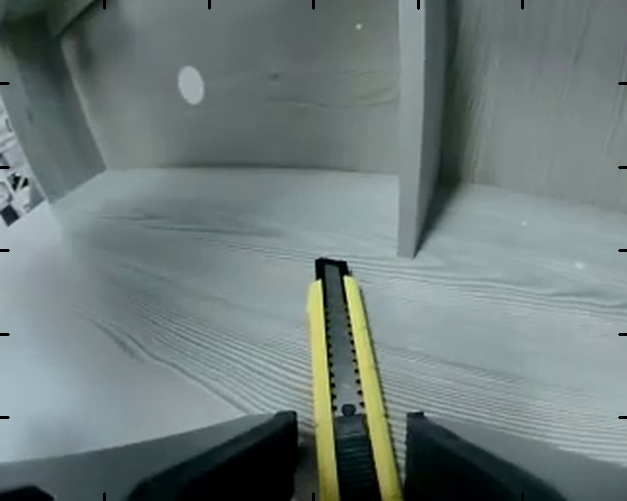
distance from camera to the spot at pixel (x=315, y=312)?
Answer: 14.4 centimetres
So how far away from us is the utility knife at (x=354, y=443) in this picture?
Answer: 9.8 centimetres
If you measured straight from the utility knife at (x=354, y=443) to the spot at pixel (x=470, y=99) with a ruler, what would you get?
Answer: 26.7 centimetres
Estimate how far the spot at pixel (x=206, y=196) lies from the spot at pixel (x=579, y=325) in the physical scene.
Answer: 34.5 centimetres
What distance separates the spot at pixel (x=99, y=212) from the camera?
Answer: 35.4 centimetres
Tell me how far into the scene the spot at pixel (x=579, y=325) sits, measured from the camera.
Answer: 11.6 centimetres
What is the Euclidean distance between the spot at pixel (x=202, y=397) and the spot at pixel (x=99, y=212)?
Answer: 34.8 centimetres
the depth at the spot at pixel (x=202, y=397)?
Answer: 12.6 centimetres
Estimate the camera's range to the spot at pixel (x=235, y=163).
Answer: 38.8 centimetres
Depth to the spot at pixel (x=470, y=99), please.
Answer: 21.6 centimetres
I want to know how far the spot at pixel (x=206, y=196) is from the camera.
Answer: 31.9 centimetres
